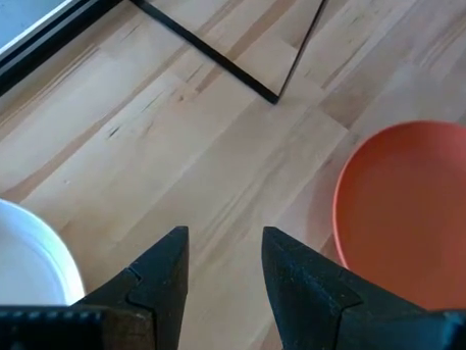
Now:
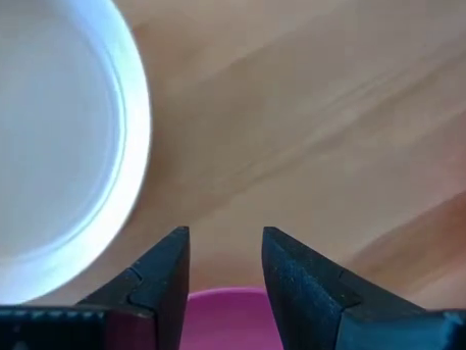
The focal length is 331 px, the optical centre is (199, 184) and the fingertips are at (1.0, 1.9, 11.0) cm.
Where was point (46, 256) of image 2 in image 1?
out of view
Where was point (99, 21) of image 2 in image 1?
[36, 232]
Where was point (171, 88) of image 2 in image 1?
[95, 258]
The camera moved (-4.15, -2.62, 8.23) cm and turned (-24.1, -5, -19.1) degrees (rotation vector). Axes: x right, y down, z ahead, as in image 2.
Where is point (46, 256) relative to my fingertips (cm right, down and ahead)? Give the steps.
Match in image 1: out of view, so can't triangulate
Estimated depth ≈ 19.7 cm
Right of the camera = (x - centre x) × depth / focal length = (46 - 199) × 19.7 / 331 = -9.1 cm
Down from the camera = (y - centre y) × depth / focal length = (256 - 184) × 19.7 / 331 = 4.3 cm
From the fingertips = (right, down, depth) - fingertips = (-9.1, 4.3, 19.7) - (1.0, 1.9, 11.0) = (-10.1, 2.4, 8.7) cm
Between the fingers? no
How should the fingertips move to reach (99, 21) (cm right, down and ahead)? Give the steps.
Match in image 1: (36, 232)
Lens distortion: small
Corrected for the turn = (36, 232) rotated by (24.1, 5, 19.1) degrees = (78, 40)
Disparity in x = 78 - 99 = -21 px
Pixels from centre = 78 - 199 = -121 px
Depth = (focal length × move right - pixels from centre × move ahead) / disparity = (331 × (-4.15) - (-121) × 8.23) / (-21) = (-1373.65 - (-995.83)) / (-21) = -377.82 / (-21) = 18.0 cm
Right of the camera = (x - centre x) × depth / focal length = (99 - 199) × 18.0 / 331 = -5.4 cm
Down from the camera = (y - centre y) × depth / focal length = (21 - 184) × 18.0 / 331 = -8.9 cm
From the fingertips = (right, down, depth) - fingertips = (-5.4, -8.9, 18.0) - (1.0, 1.9, 11.0) = (-6.4, -10.8, 7.0) cm
Between the fingers? no
